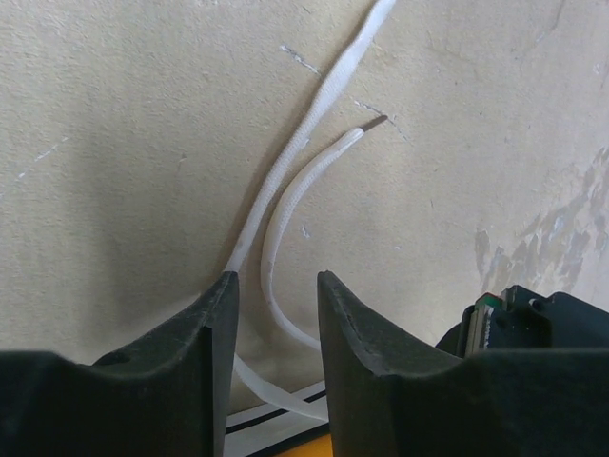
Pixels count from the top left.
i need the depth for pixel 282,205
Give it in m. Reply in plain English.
In camera coordinates, pixel 282,205 has a depth of 0.159 m.
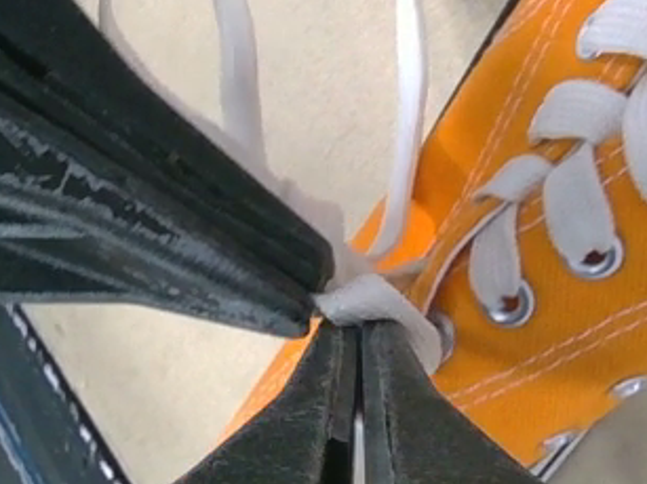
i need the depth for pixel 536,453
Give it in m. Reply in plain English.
In camera coordinates, pixel 536,453 has a depth of 0.166 m.
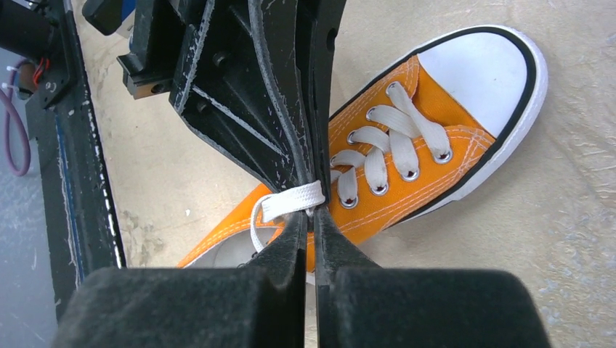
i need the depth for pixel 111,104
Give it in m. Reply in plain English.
In camera coordinates, pixel 111,104 has a depth of 0.368 m.
